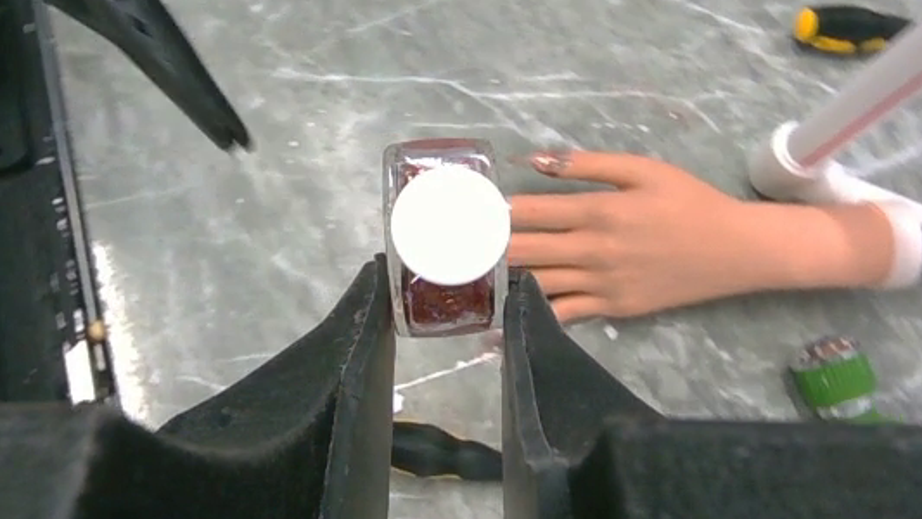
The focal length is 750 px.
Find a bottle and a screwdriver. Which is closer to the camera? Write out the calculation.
Bottle: pixel (447, 210), depth ≈ 10.3 cm
Screwdriver: pixel (834, 28), depth ≈ 47.4 cm
Depths: 10.3 < 47.4
Closer to the camera: bottle
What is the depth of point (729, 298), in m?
0.431
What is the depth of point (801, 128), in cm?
39.7
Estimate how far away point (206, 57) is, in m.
0.446
